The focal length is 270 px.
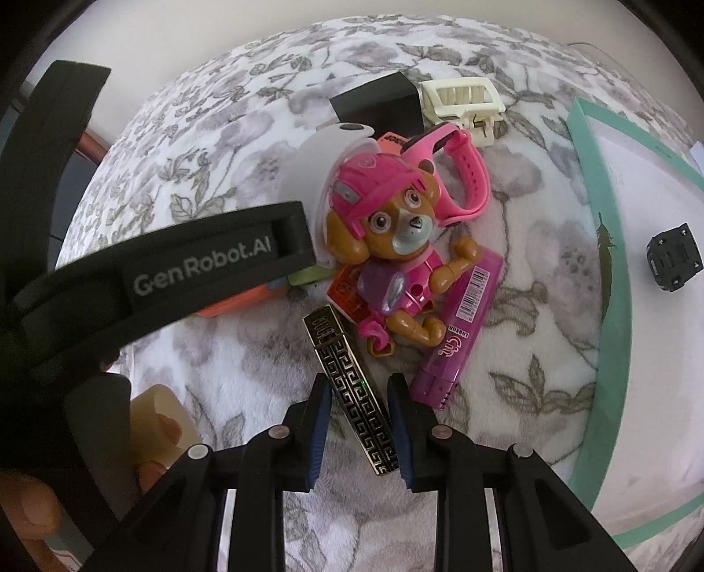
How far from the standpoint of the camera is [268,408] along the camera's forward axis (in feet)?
0.454

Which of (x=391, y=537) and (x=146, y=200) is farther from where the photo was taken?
(x=146, y=200)

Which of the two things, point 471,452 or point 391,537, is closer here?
point 471,452

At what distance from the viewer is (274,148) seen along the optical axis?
0.596ft

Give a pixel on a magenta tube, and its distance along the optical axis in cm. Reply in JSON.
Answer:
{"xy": [457, 325], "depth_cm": 11.5}

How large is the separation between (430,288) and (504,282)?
5.1 centimetres

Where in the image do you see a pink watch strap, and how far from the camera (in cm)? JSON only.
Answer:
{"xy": [467, 176], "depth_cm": 13.4}

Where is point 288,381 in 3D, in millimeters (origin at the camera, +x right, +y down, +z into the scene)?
(-37, 38, 139)

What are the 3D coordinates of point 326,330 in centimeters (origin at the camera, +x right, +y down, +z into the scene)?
(-1.4, 0.9, 12.2)

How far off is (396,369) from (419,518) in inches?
3.28

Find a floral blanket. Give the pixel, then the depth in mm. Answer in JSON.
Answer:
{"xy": [219, 360], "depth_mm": 152}

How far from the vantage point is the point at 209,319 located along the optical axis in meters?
0.160

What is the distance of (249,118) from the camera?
20.0cm

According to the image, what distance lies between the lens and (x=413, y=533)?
10.5 centimetres

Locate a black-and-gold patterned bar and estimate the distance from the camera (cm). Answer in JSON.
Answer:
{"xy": [353, 391], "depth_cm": 11.3}

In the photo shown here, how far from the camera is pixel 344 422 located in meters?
0.128

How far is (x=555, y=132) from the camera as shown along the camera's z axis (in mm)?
130

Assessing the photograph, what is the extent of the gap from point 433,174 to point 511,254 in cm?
6.1

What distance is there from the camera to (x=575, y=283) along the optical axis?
0.369ft

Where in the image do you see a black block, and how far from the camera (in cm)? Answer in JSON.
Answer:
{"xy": [378, 103], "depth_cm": 12.3}

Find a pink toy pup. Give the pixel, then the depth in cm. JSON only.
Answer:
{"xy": [391, 238], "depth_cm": 8.9}

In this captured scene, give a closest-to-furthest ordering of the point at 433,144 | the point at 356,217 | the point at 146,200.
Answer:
the point at 356,217 < the point at 433,144 < the point at 146,200
